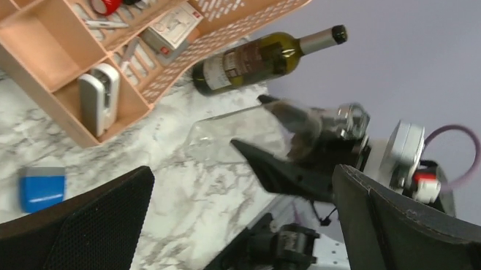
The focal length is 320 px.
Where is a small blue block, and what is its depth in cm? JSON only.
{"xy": [42, 179], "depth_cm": 35.1}
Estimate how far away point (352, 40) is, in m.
0.740
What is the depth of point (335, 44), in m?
0.481
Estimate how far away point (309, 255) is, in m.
0.576
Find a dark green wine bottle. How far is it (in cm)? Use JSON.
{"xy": [264, 59], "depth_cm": 52.1}
